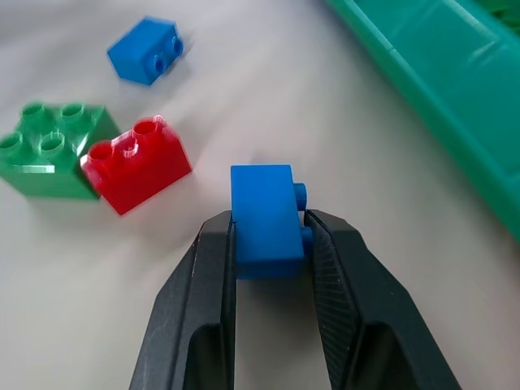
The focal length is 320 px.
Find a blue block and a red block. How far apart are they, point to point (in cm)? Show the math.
Blue block: pixel (264, 218), depth: about 9.2 cm
Red block: pixel (137, 163), depth: about 10.6 cm
Difference in the image plane: about 4.5 cm
Depth difference = 10.6 - 9.2 = 1.4 cm
Distance = sqrt(difference in the image plane^2 + depth difference^2) = sqrt(4.5^2 + 1.4^2) = 4.7 cm
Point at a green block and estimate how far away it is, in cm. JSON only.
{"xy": [49, 148], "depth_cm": 11.0}
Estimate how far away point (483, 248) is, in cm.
9.8
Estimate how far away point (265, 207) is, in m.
0.09
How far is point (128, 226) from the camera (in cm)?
11.5
